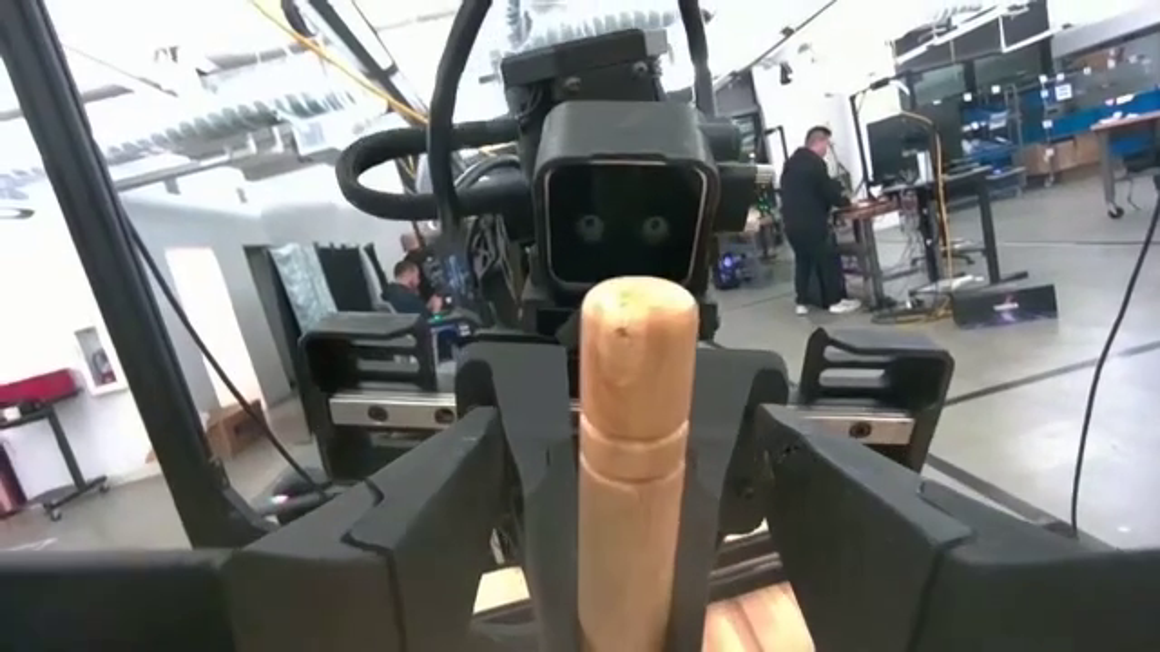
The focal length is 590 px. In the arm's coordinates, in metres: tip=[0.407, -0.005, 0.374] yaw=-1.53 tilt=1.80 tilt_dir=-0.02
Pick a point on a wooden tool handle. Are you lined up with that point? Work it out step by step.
Wooden tool handle: at (638, 314)
Going straight down, the gripper lands at: (664, 577)
Offset right in the image ≈ 0.004 m
Offset up in the image ≈ -0.028 m, after correcting for the viewing angle (in raw pixels, the point is above the landing spot)
Image right, in the arm's axes = (cos(yaw), sin(yaw)) = (cos(-1.53), sin(-1.53)) = (0.041, -0.999)
Image up, in the arm's axes = (-sin(yaw), cos(yaw)) = (0.999, 0.041)
Move = offset right · image right + offset up · image up = 0.004 · (0.041, -0.999) + (-0.028) · (0.999, 0.041) = (-0.028, -0.005) m
Goal = tip + move = (0.407, -0.005) + (-0.028, -0.005) = (0.379, -0.010) m
Length of the move = √((-0.028)² + (-0.005)²) = 0.028 m
Lined up (within 0.02 m)? 0.028 ≥ 0.02, so no
